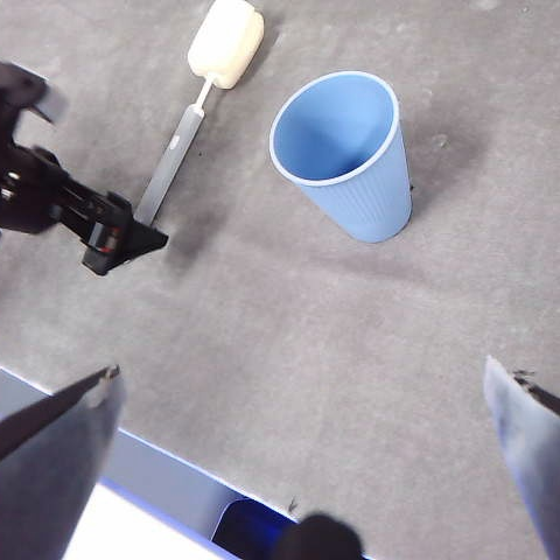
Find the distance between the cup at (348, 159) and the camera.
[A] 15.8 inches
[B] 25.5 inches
A
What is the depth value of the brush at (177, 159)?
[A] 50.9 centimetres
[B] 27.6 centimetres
A
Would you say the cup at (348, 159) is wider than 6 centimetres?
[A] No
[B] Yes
B
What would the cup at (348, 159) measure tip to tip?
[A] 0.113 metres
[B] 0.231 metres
A
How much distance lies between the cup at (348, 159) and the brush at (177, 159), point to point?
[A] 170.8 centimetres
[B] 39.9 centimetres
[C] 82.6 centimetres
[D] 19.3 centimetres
D
